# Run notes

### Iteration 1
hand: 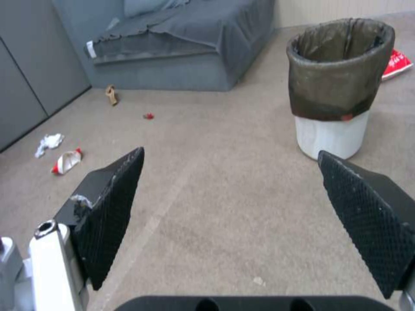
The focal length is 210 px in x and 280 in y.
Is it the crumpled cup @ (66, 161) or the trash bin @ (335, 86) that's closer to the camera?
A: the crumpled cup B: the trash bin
B: the trash bin
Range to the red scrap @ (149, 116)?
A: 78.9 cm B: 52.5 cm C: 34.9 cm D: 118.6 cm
D: 118.6 cm
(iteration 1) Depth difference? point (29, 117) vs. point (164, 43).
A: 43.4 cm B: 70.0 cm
A: 43.4 cm

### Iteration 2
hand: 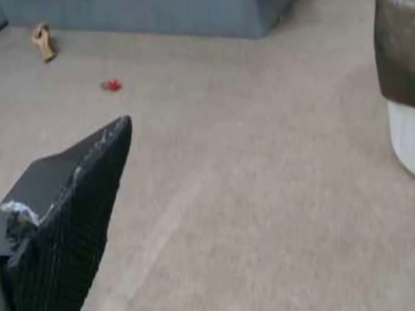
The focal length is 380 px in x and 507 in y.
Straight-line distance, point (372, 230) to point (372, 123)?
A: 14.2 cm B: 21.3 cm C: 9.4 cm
B: 21.3 cm
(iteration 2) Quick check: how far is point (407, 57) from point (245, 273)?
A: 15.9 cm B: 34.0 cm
B: 34.0 cm
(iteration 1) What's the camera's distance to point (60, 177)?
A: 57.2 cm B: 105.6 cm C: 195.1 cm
B: 105.6 cm

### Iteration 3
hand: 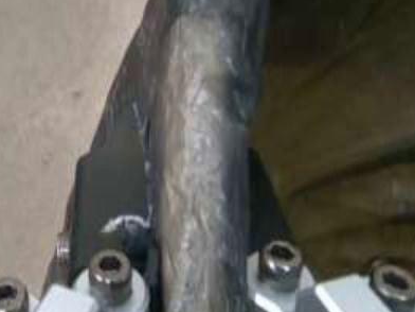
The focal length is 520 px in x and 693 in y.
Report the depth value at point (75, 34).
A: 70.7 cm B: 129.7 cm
A: 70.7 cm

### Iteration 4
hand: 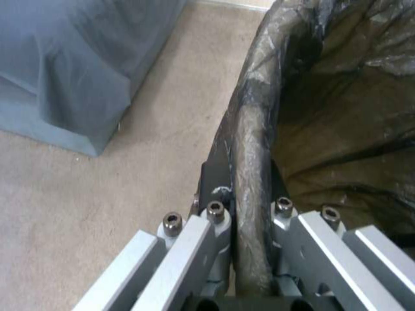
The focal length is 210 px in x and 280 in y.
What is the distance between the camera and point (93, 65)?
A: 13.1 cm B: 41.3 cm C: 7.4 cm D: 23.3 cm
B: 41.3 cm
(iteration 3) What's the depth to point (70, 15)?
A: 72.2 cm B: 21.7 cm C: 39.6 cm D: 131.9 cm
A: 72.2 cm
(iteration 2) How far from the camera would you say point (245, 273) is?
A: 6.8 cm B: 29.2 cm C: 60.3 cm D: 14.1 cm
C: 60.3 cm
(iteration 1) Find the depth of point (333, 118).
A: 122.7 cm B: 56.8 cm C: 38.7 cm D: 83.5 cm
B: 56.8 cm
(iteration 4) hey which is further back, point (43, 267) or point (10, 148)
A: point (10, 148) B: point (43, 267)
A: point (10, 148)
